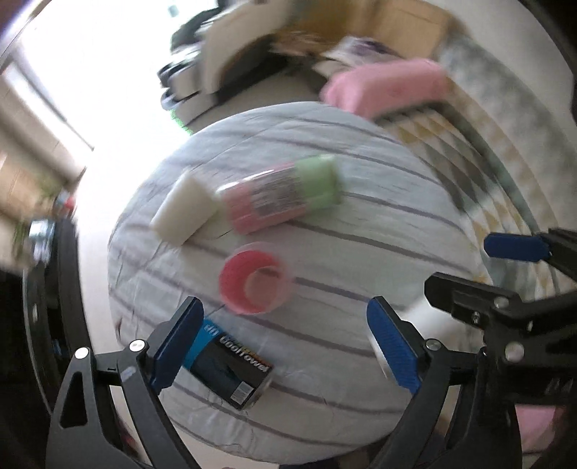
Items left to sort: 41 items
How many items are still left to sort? There are 41 items left to sort.
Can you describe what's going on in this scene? A black gripper with blue parts reaches over a round, pale table with a striped, wood-like top. Several items lie on it, including a pink-and-green container, a round red object, a whitish cylinder and a blue-and-black package. Behind it is a blurry room with a patterned fabric and something pink on top.
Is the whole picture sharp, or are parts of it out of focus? Parts are blurry, especially the background.
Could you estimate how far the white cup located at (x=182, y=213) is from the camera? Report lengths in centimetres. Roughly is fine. about 24 cm
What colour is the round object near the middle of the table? Red, with a paler pinkish middle.
